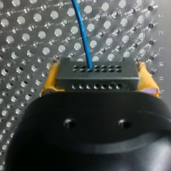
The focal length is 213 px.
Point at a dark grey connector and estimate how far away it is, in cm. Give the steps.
Location: (98, 72)
Edge pixels: (56, 74), (137, 74)
Span in pixels = 137 - 56 = 81 px
True span ≈ 4.3 cm
Depth = focal length × true span / span in pixels = 213 × 4.3 / 81 = 11.3 cm
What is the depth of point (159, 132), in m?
0.062
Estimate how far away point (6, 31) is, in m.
0.259
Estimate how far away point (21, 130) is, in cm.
6.8
